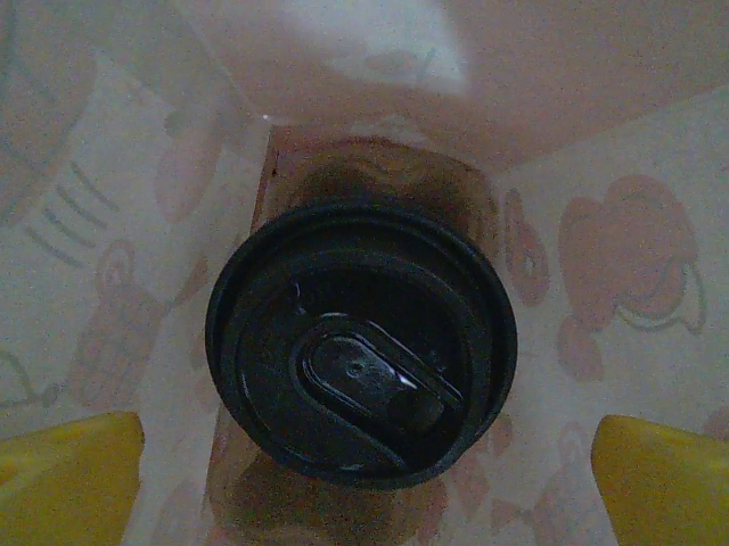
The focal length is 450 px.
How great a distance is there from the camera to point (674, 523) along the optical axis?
2.77 inches

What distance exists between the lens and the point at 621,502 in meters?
0.084

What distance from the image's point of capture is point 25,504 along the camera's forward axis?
6.3 centimetres

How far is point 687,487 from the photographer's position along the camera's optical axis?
0.222ft

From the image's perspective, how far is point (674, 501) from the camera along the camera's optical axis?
2.76 inches

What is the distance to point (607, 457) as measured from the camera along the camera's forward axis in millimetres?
89

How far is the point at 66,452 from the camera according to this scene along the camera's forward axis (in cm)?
7.3

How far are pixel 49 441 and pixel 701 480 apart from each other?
0.105 m

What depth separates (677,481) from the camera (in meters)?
0.070

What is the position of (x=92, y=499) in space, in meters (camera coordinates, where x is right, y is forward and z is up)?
(-0.049, 0.078, -0.041)

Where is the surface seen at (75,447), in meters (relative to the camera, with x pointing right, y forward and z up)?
(-0.050, 0.075, -0.030)

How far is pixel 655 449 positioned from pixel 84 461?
97 millimetres

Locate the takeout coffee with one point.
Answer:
(361,341)
